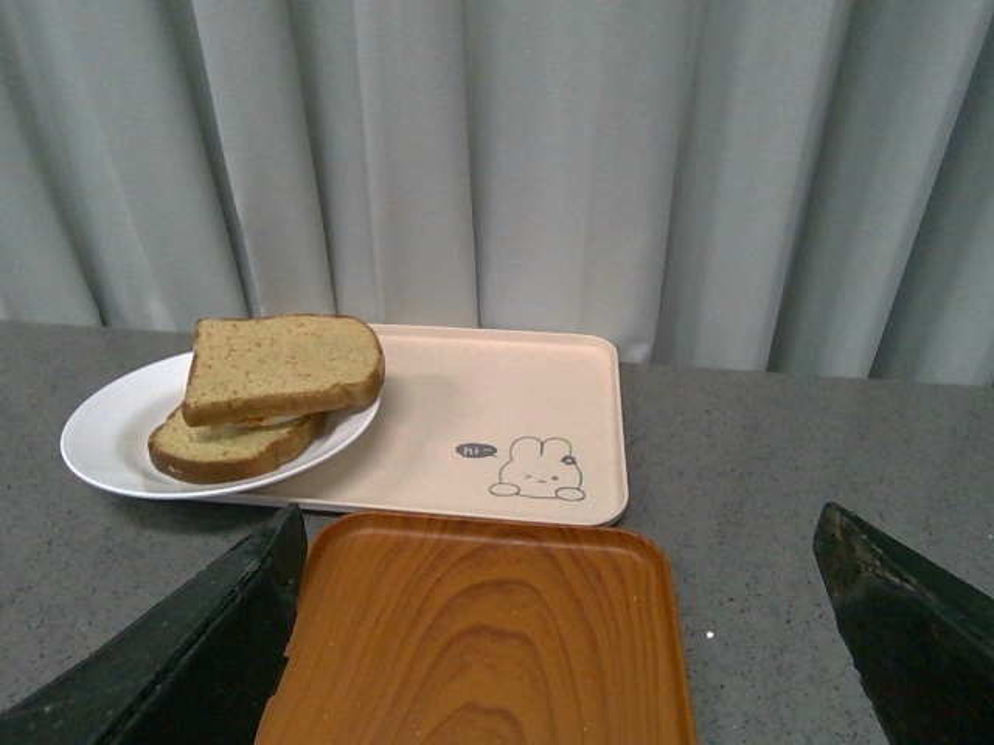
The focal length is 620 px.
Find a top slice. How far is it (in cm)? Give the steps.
Location: (277, 365)
Opposite edges: (190, 372), (384, 365)
Size in the image = sqrt((384 - 190)^2 + (372 - 365)^2) = 194 px
Actual size ≈ 13.8 cm
Distance from the camera = focal length * actual size / size in the image = 620 * 13.8 / 194 = 44.1 cm
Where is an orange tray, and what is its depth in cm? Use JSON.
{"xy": [446, 629], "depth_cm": 35.2}
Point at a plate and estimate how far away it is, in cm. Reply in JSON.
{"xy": [104, 438], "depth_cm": 46.0}
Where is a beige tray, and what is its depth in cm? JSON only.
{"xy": [499, 422], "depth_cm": 52.5}
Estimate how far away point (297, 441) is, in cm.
45.1
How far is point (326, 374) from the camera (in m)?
0.46
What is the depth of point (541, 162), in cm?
53.0
